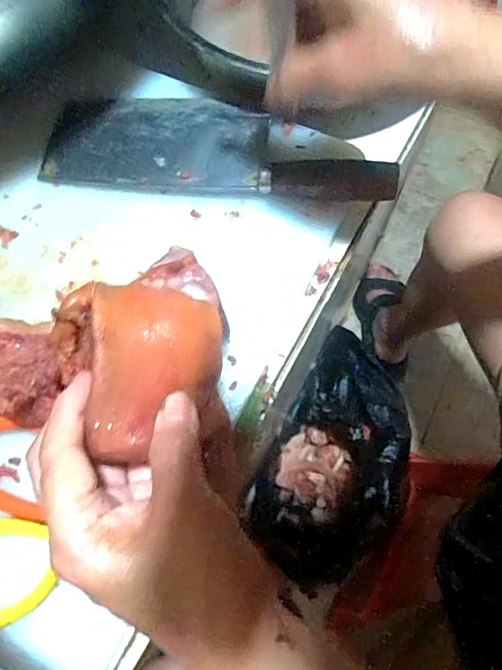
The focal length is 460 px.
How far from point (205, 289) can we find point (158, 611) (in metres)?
0.177

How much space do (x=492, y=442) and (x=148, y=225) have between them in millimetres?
851

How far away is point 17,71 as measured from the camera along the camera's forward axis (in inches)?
15.69

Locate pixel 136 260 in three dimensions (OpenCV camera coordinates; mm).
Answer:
(-88, -58, 355)

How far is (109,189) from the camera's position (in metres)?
0.373

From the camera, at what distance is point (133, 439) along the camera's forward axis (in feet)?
0.704

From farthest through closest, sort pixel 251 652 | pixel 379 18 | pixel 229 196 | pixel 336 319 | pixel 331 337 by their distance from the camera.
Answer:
1. pixel 336 319
2. pixel 331 337
3. pixel 229 196
4. pixel 379 18
5. pixel 251 652

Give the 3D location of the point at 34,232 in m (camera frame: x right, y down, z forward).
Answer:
(-0.172, -0.081, 0.367)

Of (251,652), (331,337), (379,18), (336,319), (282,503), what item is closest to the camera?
(251,652)

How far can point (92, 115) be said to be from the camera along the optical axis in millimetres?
403

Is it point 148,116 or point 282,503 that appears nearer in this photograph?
point 148,116

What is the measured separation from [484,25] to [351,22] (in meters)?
0.062

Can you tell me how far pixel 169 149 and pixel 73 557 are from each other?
1.035 feet

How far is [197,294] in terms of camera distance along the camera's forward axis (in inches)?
11.23

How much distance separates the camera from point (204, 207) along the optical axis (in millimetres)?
367

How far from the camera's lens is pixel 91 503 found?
187 millimetres

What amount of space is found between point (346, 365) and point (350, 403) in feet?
0.212

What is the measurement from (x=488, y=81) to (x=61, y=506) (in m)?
0.272

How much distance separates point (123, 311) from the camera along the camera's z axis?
220mm

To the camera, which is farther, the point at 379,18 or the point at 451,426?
the point at 451,426

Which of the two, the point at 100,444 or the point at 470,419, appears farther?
the point at 470,419

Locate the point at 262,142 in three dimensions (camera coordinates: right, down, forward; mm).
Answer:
(9, -157, 374)

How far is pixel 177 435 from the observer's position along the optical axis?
0.681 feet
